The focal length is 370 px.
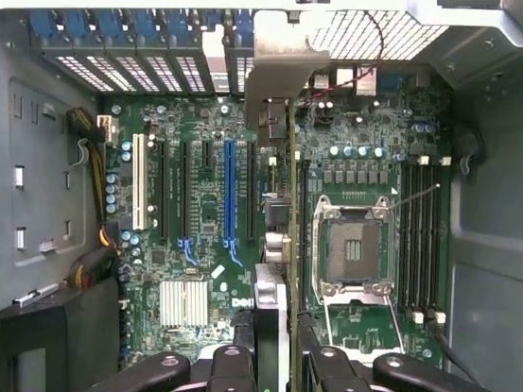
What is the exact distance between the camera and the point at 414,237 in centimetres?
34.8

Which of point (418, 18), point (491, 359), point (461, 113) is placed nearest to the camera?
point (418, 18)

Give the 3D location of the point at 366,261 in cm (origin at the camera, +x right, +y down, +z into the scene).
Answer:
(9.8, 6.1, 34.8)

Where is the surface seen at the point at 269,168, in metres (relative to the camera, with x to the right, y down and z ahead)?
(0.007, -0.025, 0.347)

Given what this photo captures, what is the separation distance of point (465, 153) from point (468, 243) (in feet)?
0.261

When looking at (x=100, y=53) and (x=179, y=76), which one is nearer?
(x=100, y=53)

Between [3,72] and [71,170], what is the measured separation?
0.097m

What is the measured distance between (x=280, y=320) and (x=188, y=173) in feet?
0.778

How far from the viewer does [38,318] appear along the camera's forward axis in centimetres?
21.5

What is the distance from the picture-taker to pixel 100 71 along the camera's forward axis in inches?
10.88

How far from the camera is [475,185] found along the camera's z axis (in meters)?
0.324

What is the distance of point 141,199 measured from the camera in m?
0.329

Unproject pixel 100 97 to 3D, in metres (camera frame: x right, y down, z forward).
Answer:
(-0.148, -0.090, 0.341)

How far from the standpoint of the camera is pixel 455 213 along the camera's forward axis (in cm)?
35.0

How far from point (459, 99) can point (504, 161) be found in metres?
0.083

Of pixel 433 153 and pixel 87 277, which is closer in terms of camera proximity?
pixel 87 277

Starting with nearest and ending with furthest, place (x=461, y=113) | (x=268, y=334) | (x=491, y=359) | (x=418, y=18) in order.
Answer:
(x=268, y=334)
(x=418, y=18)
(x=491, y=359)
(x=461, y=113)

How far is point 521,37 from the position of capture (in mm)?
219

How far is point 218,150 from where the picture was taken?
1.133 feet

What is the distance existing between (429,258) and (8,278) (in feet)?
1.111

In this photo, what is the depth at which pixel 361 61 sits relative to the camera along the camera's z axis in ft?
1.034

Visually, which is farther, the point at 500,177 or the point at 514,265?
the point at 500,177

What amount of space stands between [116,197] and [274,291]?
24.9 cm
